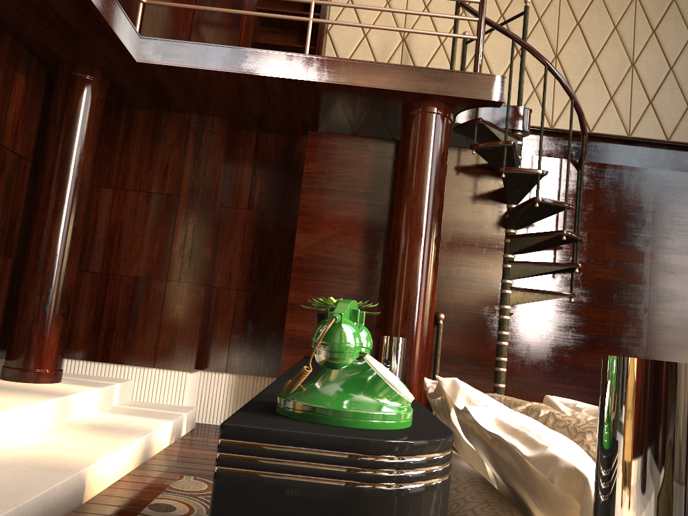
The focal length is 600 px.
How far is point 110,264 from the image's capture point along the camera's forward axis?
13.7ft

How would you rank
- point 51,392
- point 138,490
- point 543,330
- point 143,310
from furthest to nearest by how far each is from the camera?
point 143,310 > point 543,330 > point 51,392 > point 138,490

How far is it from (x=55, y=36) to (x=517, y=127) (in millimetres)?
2850

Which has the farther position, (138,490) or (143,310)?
(143,310)

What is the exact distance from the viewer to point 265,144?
4551mm

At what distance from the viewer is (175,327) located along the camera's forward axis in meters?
4.14

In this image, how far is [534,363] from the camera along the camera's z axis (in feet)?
12.6

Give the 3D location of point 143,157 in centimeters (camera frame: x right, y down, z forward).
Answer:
(-144, -72, 427)

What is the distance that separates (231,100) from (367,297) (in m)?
1.59

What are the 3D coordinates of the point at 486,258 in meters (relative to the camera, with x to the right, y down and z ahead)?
(0.93, 0.00, 3.91)

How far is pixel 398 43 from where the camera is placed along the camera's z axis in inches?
184

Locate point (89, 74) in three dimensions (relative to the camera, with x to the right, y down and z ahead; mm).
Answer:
(-1557, -1121, 3647)

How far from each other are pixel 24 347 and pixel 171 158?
1612 millimetres

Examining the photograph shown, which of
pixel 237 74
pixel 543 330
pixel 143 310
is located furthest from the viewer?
pixel 143 310

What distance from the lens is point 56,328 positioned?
11.5 feet

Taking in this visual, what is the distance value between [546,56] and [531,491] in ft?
14.7

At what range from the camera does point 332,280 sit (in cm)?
387

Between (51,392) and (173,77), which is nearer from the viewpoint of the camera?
(51,392)

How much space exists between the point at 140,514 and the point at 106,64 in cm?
263

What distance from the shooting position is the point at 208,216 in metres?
4.23

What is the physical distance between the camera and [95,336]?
13.5ft

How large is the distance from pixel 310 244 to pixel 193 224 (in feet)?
3.00
